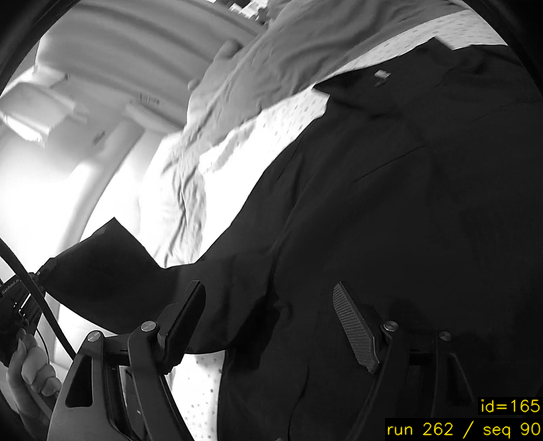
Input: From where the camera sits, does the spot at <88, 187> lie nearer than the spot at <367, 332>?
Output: no
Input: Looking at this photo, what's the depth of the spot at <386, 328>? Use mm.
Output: 68 millimetres
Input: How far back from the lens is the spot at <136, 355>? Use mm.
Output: 52 millimetres
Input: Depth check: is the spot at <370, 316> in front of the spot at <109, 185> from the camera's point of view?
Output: yes
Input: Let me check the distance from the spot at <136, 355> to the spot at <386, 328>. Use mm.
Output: 91 millimetres
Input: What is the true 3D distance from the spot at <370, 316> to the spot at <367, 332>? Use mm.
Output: 11 millimetres
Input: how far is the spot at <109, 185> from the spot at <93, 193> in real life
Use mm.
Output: 103 millimetres
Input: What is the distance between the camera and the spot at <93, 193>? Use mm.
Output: 779 millimetres
